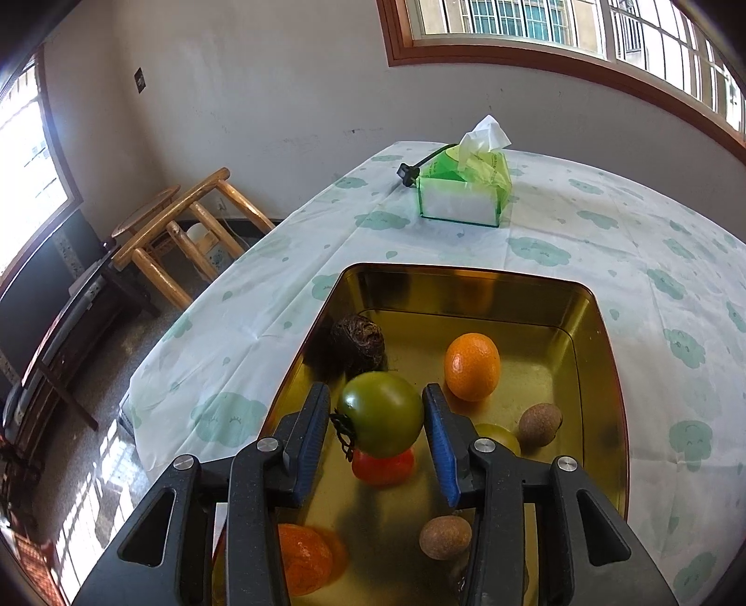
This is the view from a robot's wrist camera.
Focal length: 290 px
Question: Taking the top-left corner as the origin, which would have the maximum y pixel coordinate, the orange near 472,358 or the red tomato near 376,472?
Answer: The red tomato

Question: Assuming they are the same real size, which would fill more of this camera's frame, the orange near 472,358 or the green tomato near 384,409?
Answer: The green tomato

